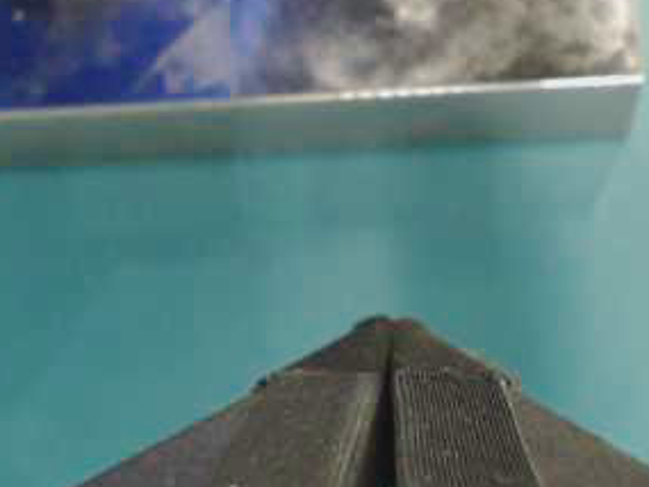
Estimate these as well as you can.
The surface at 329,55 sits 0.270 m from the camera.
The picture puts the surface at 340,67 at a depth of 0.269 m.
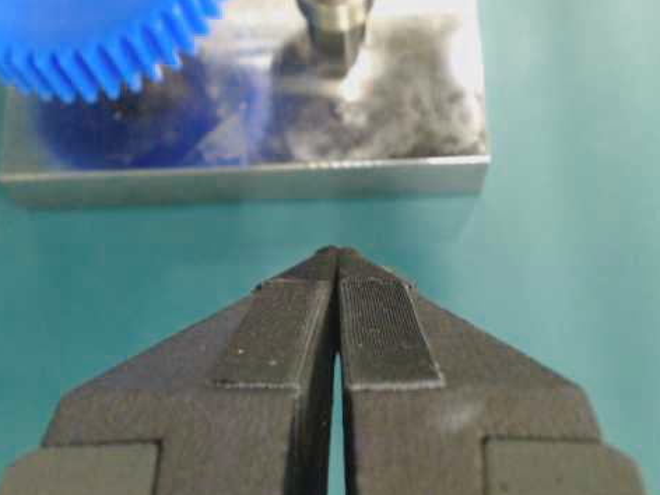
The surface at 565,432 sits 0.080 m from the camera.
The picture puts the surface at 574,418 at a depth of 0.082 m.
